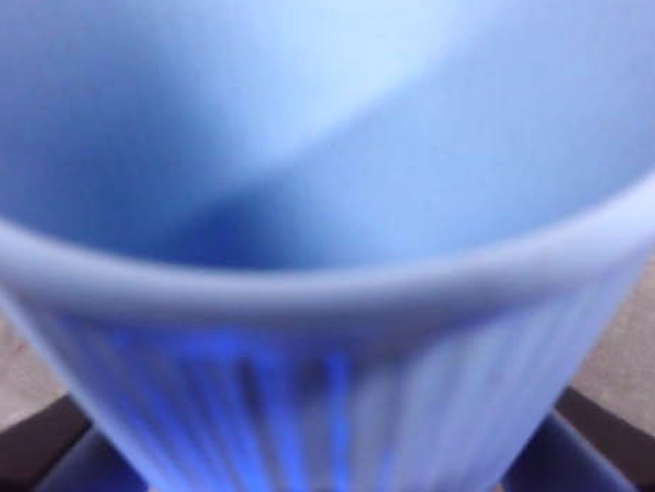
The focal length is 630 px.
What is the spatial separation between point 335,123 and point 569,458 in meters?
0.07

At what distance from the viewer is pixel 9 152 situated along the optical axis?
0.08m

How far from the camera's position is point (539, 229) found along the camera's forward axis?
0.330 feet

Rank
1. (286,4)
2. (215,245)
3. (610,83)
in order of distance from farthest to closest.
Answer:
(215,245), (286,4), (610,83)

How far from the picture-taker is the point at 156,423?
6.3cm

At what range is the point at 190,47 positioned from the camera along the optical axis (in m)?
0.10

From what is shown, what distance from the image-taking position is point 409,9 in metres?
0.10

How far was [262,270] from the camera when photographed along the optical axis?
5.46 inches

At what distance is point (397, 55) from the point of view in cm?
11.0

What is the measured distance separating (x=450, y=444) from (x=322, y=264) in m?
0.07

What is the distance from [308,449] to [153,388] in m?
0.02

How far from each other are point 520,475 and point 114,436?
0.221 ft

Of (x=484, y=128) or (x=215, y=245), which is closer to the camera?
(x=484, y=128)

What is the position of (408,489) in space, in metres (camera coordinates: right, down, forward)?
(0.010, 0.029, 0.077)

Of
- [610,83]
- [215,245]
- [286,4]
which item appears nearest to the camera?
[610,83]

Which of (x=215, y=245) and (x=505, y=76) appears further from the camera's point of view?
(x=215, y=245)

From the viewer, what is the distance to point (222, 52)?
10.8cm

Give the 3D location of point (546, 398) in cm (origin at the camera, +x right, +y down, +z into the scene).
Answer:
(2.5, 1.7, 7.3)

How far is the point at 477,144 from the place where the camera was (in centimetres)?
10.8

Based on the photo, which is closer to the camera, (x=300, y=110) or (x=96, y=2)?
(x=96, y=2)

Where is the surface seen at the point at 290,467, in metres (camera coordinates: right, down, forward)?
(-0.004, 0.023, 0.067)

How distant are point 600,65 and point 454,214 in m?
0.04

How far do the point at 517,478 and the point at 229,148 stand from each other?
0.08m
